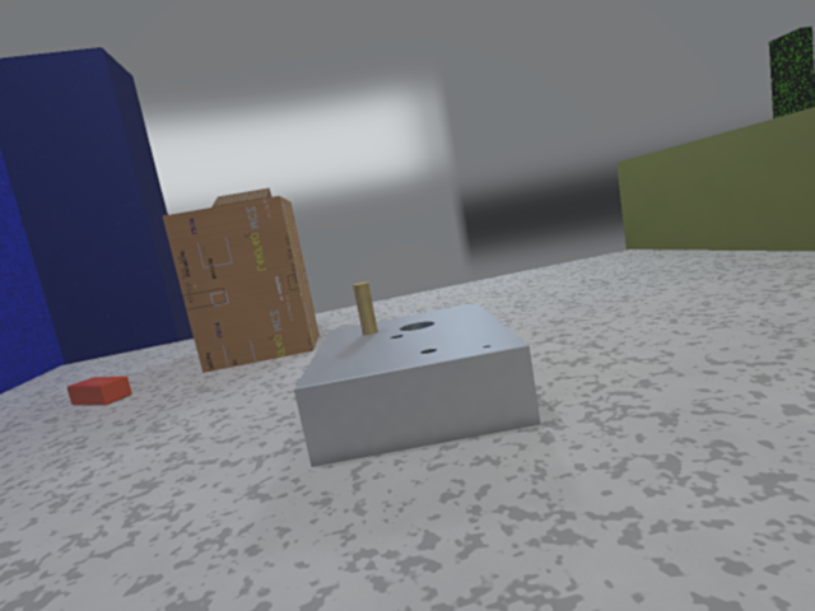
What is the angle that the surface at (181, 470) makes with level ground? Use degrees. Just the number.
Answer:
0
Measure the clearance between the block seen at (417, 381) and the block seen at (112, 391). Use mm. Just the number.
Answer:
254
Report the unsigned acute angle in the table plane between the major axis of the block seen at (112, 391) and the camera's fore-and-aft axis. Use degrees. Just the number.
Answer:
63
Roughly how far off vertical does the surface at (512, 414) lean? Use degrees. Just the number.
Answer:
0
